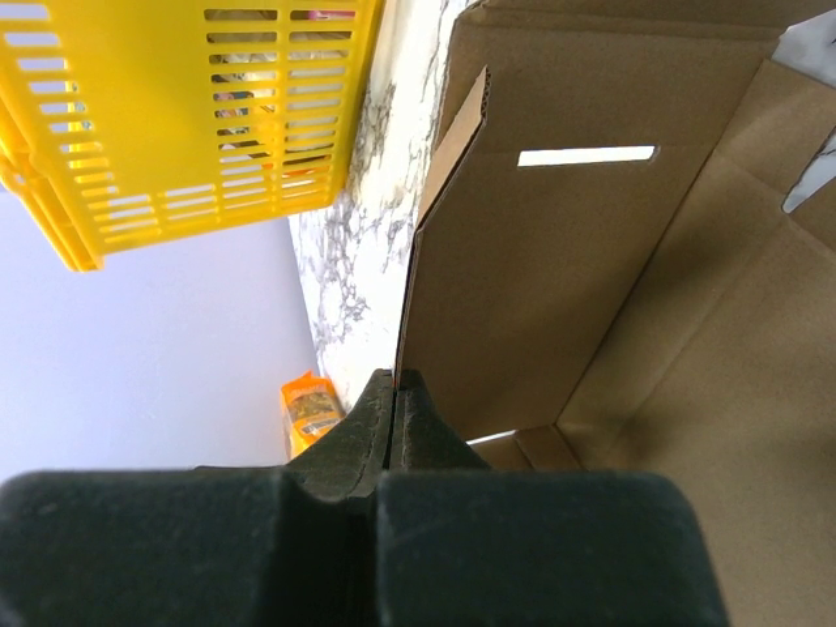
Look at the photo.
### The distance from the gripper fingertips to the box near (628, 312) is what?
8.3 centimetres

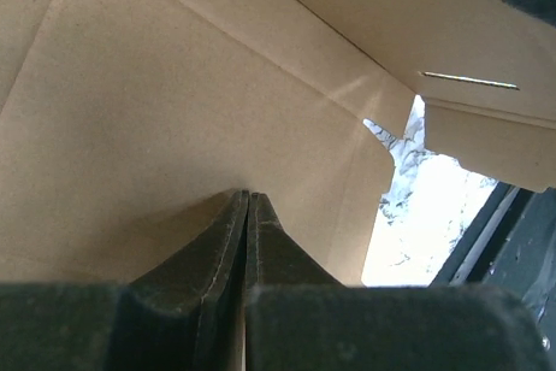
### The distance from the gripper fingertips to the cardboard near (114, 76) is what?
5.6 centimetres

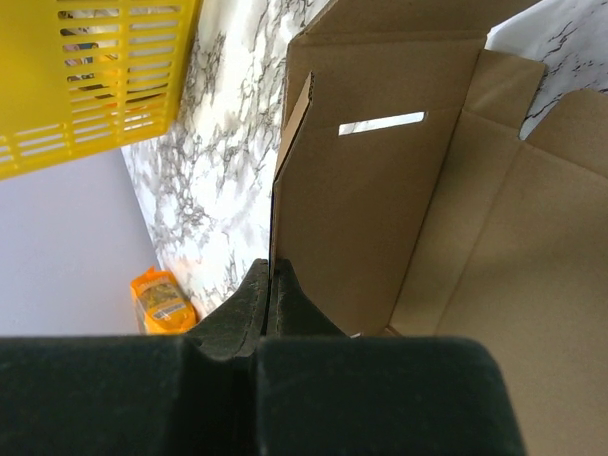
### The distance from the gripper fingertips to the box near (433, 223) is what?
8.0 centimetres

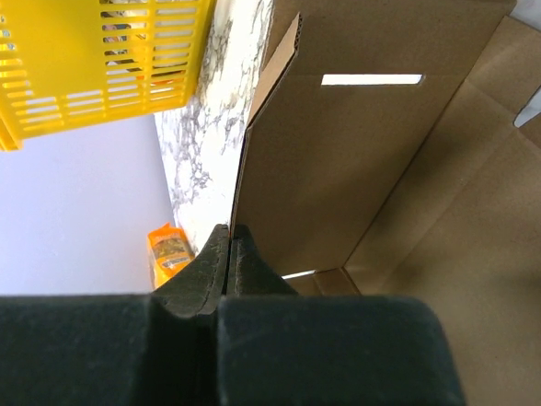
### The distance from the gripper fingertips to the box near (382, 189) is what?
7.9 centimetres

